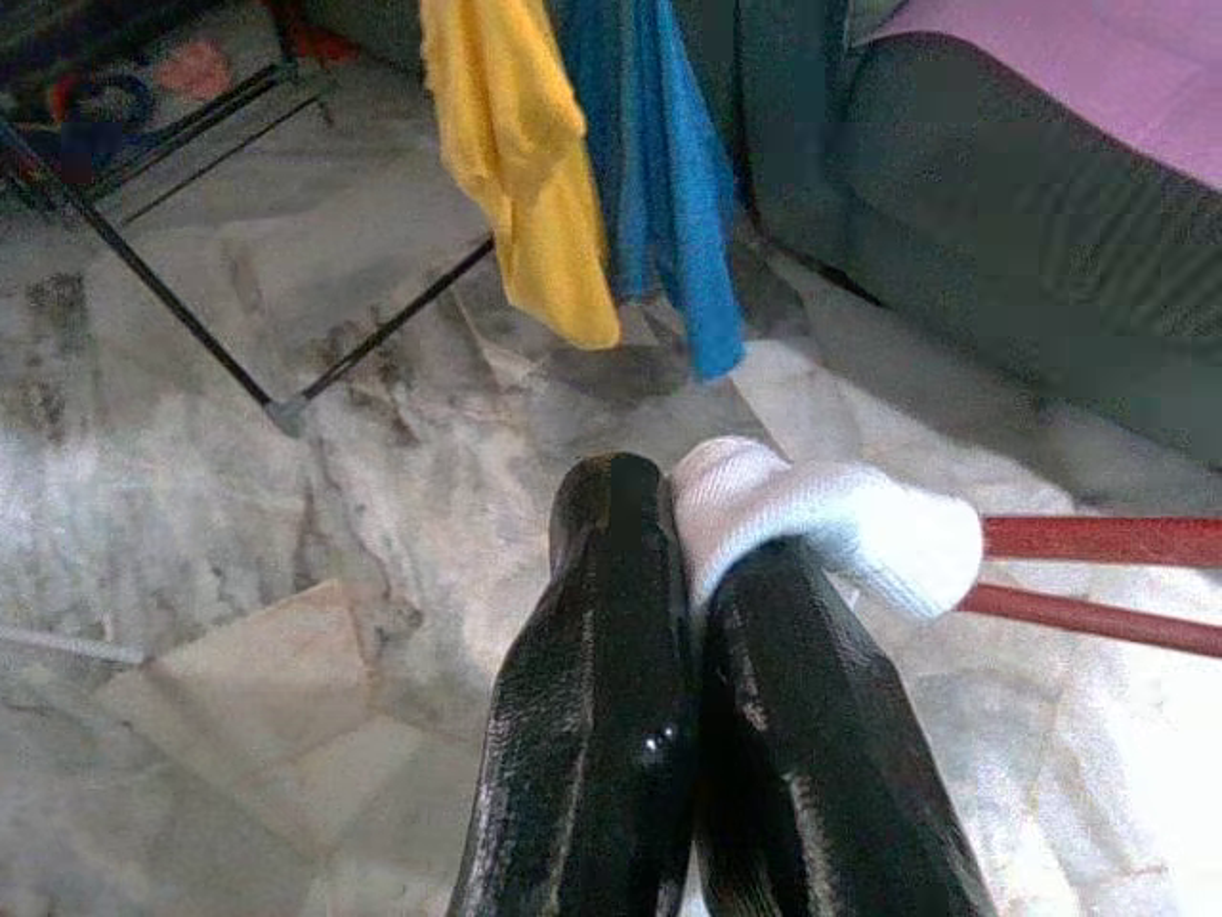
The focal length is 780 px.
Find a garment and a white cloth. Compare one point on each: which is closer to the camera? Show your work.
Garment: at (510, 119), depth ≈ 51.2 cm
White cloth: at (905, 543), depth ≈ 7.6 cm
Compare the depths: 7.6 < 51.2
Closer to the camera: white cloth
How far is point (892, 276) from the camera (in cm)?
95.0
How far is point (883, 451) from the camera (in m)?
0.956
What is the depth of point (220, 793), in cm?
83.1
